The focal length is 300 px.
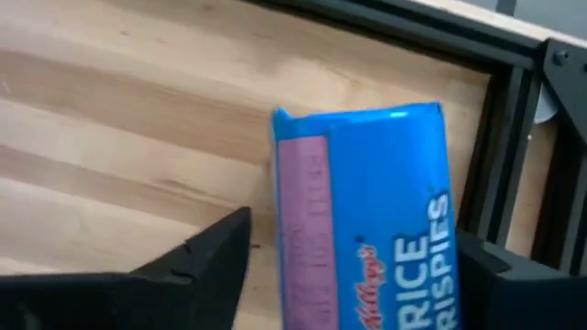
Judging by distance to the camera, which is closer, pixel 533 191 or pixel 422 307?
pixel 422 307

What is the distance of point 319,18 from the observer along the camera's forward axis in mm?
188

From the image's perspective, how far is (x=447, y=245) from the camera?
0.063 m

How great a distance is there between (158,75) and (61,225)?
0.105 meters

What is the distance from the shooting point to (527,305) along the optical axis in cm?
5.1

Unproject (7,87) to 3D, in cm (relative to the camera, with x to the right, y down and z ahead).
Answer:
(-17.1, -4.6, 17.3)

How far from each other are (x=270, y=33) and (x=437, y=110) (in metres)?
0.149

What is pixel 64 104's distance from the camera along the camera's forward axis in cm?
17.5

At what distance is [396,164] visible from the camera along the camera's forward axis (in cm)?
5.9

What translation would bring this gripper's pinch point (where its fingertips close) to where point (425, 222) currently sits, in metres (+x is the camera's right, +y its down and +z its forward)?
(0.015, -0.007, -0.049)

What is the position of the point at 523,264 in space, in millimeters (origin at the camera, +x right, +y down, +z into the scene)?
(47, 21, 62)

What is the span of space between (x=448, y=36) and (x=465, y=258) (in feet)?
0.539

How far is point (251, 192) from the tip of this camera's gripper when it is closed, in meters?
0.084

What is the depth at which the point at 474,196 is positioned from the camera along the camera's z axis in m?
0.189

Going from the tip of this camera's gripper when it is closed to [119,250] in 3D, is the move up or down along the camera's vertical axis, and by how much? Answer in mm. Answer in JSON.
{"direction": "down", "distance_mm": 32}

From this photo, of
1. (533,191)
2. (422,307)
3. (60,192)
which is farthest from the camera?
(533,191)

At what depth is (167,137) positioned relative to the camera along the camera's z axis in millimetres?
180

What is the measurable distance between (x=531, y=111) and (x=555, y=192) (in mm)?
57

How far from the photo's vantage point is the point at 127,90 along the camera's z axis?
17.8cm

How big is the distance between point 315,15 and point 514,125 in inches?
5.60

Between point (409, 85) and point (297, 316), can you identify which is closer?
point (297, 316)

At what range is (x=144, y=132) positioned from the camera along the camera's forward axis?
17.9 centimetres

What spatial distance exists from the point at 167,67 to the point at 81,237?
0.114 m

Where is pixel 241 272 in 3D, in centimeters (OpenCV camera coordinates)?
(-1.7, 3.1, 8.6)

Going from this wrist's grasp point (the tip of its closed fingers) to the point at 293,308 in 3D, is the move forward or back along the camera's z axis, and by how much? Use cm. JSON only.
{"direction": "back", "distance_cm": 4.9}

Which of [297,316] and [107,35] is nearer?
[297,316]

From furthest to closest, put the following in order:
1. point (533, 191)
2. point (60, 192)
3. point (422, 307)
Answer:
1. point (533, 191)
2. point (60, 192)
3. point (422, 307)
